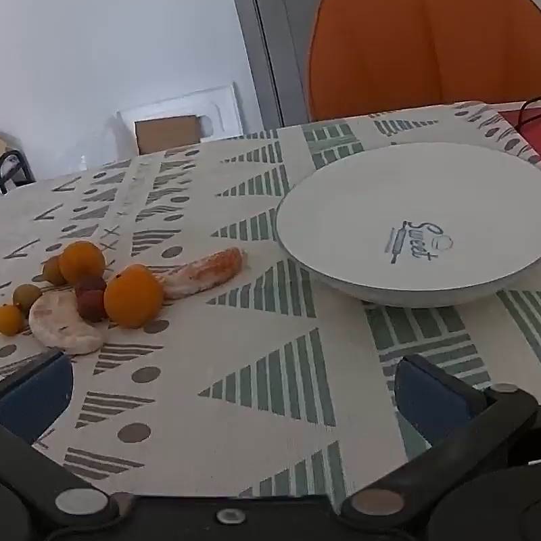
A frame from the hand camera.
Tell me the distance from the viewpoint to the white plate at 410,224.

37.0 centimetres.

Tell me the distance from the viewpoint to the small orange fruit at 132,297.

34.0 centimetres.

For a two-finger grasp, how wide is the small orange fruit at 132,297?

4.3 centimetres.

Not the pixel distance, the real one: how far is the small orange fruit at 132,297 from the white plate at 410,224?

21.3 centimetres.

